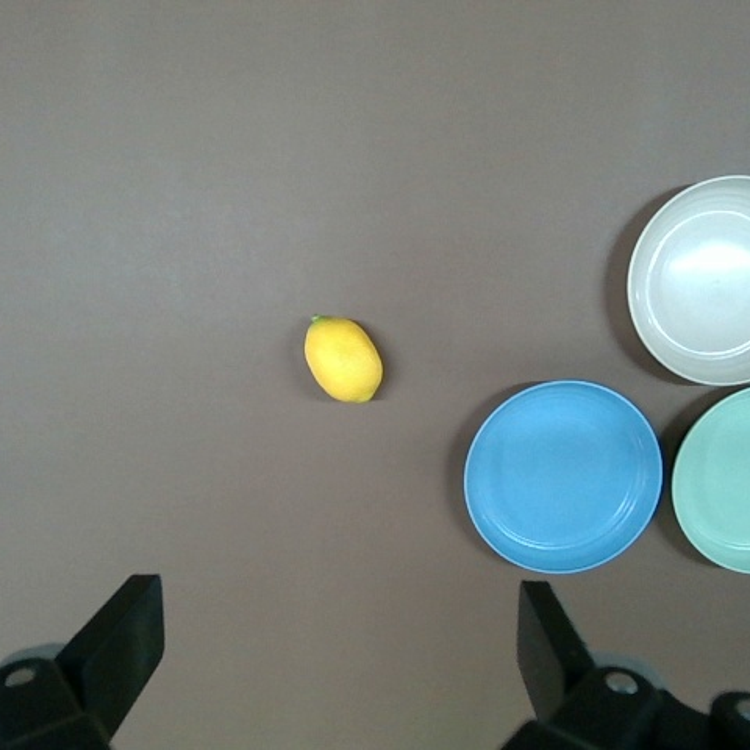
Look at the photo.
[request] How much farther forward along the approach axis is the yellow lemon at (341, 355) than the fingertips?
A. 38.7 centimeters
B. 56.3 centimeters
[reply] A
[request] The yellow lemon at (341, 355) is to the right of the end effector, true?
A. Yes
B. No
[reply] B
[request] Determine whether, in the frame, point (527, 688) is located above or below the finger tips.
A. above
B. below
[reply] B
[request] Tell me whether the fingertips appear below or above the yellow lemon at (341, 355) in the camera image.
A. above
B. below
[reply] B
